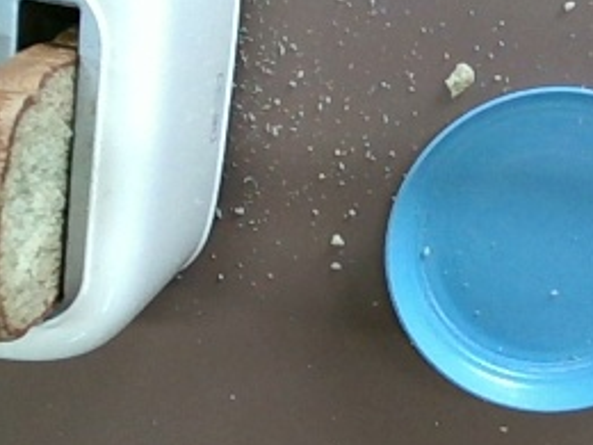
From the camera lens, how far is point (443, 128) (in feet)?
1.69

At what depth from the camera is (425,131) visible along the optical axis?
0.52m

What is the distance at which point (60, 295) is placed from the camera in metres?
0.40

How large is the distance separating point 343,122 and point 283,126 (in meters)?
0.04

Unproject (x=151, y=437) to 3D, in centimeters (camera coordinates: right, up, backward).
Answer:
(-9.2, -13.9, -59.0)

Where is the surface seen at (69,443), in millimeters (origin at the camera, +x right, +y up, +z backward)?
(-146, -144, -599)

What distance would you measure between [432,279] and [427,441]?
0.368 ft

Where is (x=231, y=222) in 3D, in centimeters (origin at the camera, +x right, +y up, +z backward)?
(-3.8, 0.0, -54.6)

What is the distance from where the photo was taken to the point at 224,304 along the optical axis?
22.06 inches

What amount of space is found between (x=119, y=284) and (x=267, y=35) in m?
0.19

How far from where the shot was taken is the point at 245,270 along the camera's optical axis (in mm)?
553

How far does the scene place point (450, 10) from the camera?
497mm

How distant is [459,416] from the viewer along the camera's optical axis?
0.56m

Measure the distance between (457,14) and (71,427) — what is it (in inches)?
14.12

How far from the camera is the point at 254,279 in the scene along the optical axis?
1.817ft

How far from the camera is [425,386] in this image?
1.830ft

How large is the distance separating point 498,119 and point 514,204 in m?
0.05

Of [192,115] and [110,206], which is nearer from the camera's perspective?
[110,206]

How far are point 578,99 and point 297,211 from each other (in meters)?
0.18
